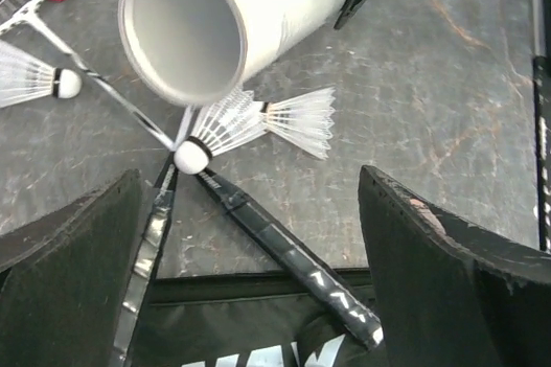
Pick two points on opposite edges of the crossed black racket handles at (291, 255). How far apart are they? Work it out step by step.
True size ≈ 2.5 cm
Opposite edges: (280, 267), (303, 243)
Size in the image = √((303 - 280)² + (267 - 243)²) = 33 px
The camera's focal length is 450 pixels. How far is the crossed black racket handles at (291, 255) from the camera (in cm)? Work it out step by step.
Distance = focal length × true size / size in the image = 450 × 2.5 / 33 = 34.1 cm
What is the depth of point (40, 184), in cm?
38.2
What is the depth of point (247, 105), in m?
0.365
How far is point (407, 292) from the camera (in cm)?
10.0
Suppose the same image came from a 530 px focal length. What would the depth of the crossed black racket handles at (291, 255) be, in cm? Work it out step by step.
Distance = focal length × true size / size in the image = 530 × 2.5 / 33 = 40.2 cm
